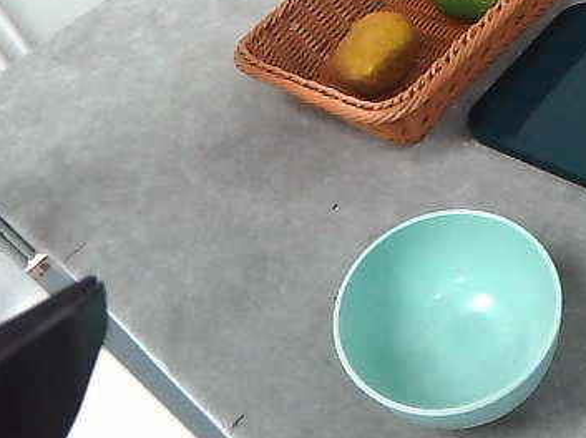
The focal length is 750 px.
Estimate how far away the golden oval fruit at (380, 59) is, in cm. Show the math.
Actual size ≈ 5.4 cm
Edge pixels: (348, 35), (403, 77)
Size in pixels = √((403 - 348)² + (77 - 35)²) = 69 px
Distance from the camera = focal length × actual size / size in pixels = 750 × 5.4 / 69 = 58.7 cm
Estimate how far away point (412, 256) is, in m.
0.432
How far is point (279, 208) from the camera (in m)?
0.549
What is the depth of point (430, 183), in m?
0.524
